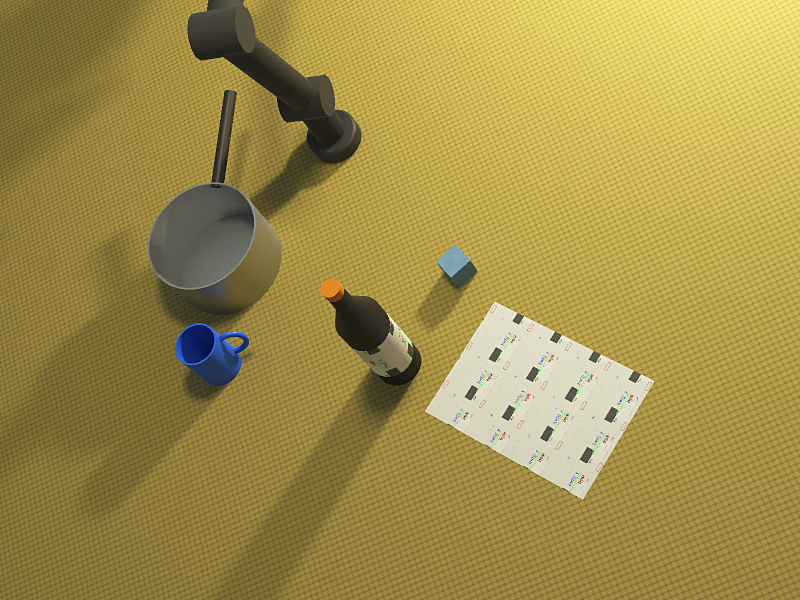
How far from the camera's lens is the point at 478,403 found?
2241 mm

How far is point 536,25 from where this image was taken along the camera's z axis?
2.494 meters

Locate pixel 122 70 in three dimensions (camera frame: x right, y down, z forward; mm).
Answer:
(-536, -443, 2774)

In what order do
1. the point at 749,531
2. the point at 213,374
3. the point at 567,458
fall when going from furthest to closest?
the point at 213,374, the point at 567,458, the point at 749,531

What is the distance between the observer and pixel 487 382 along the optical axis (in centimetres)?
225.0

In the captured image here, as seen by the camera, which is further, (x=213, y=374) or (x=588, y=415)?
(x=213, y=374)

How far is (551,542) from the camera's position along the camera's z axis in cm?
211.2

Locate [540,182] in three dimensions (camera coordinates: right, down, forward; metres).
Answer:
(0.231, -0.194, 2.364)

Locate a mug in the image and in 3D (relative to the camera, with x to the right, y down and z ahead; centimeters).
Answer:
(210, 353), at (-30.7, 8.7, 232.6)

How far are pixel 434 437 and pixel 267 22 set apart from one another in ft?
3.015

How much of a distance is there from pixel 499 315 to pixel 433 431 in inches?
8.44

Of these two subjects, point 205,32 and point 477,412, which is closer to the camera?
point 205,32

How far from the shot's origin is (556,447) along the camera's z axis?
2.169 m

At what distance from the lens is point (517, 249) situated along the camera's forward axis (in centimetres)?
232.8

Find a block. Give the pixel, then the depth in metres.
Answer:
(456, 266), 2.305 metres

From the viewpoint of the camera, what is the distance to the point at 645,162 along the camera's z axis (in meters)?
2.315

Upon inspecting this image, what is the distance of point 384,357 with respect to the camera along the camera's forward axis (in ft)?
7.224

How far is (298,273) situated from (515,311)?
15.70 inches

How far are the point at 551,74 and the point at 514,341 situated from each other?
1.607 feet
